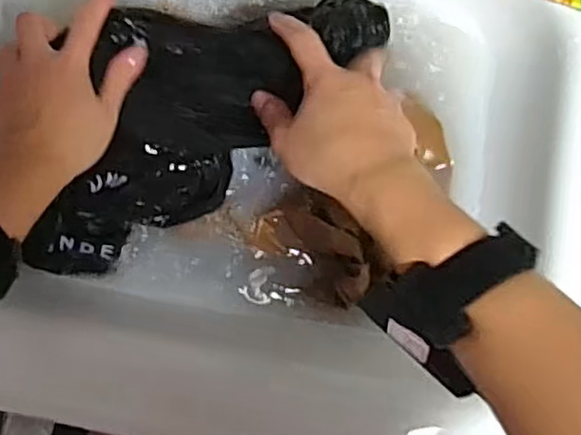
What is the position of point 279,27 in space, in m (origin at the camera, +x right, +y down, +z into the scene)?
(-0.007, -0.125, 0.434)

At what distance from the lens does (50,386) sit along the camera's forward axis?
0.475 m

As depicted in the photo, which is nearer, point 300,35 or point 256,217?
point 300,35

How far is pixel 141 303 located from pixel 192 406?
0.265 ft

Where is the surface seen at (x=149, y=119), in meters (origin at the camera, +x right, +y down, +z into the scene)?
(-0.105, -0.072, 0.486)

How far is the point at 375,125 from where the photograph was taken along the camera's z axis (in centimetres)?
39.2

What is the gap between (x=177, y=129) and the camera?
1.621ft

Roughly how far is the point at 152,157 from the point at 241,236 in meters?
0.091

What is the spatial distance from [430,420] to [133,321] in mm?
212

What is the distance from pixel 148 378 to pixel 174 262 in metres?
0.085

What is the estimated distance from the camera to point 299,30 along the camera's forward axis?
16.67 inches

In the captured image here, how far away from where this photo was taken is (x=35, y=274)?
473 mm

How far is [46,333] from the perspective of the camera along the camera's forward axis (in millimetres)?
475

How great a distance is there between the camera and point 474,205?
0.540 metres

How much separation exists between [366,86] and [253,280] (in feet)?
0.628

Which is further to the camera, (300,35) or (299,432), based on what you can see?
(299,432)

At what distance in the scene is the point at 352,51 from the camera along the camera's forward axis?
432 millimetres

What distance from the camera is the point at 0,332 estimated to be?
0.454m

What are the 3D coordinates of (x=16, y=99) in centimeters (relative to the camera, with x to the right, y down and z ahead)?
(-17.2, -7.2, 39.3)

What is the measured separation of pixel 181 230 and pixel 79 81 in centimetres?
15.3
